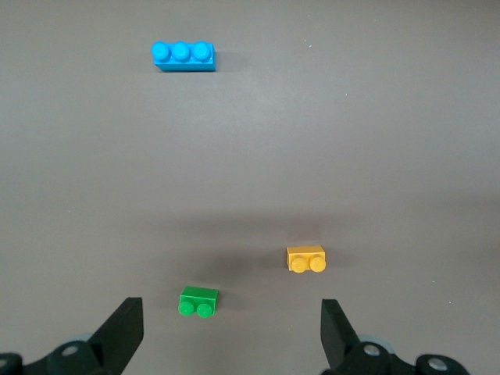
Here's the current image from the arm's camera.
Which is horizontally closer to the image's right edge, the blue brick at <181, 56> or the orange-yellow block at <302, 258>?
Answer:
the orange-yellow block
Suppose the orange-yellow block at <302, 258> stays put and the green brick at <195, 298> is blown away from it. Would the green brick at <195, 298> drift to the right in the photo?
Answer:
no
